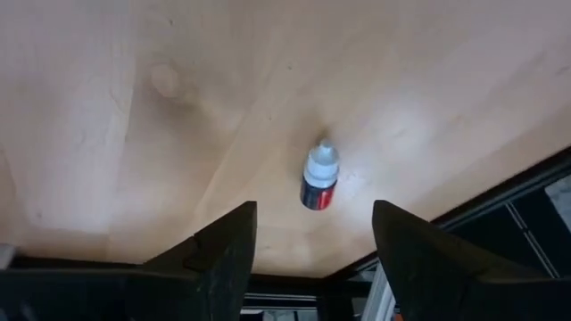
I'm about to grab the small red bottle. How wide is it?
Around 1.7cm
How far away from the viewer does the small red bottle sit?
Around 14.8cm
